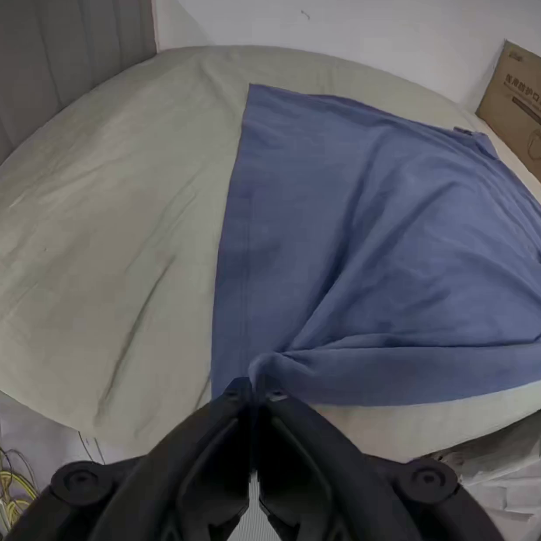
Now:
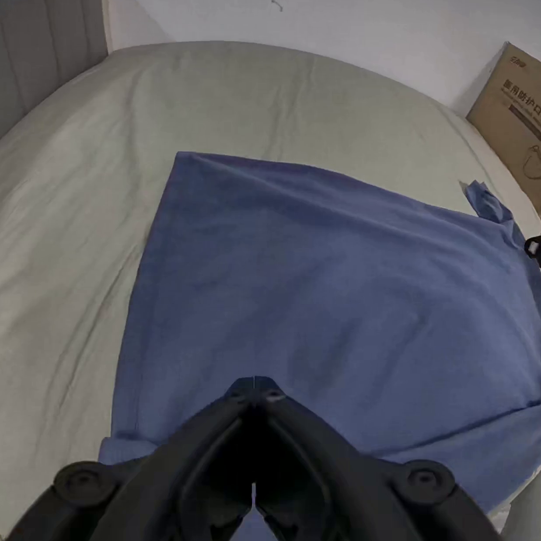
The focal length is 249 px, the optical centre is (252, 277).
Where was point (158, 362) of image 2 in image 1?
[277, 187]
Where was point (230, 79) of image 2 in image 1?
[279, 66]
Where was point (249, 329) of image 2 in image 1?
[338, 177]
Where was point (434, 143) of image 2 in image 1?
[444, 118]
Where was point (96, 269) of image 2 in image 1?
[214, 145]
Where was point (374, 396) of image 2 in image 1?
[433, 230]
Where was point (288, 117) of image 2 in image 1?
[331, 89]
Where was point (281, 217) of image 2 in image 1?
[342, 133]
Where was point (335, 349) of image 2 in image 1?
[398, 197]
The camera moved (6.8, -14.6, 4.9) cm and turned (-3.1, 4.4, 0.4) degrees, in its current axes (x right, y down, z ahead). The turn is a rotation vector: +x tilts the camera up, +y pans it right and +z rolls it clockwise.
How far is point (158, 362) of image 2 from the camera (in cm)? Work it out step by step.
Match in image 1: (277, 187)
Lens distortion: too large to triangulate
Depth ≈ 15.3 cm
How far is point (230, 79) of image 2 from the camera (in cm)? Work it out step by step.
Match in image 1: (279, 66)
Lens distortion: too large to triangulate
Depth ≈ 38.0 cm
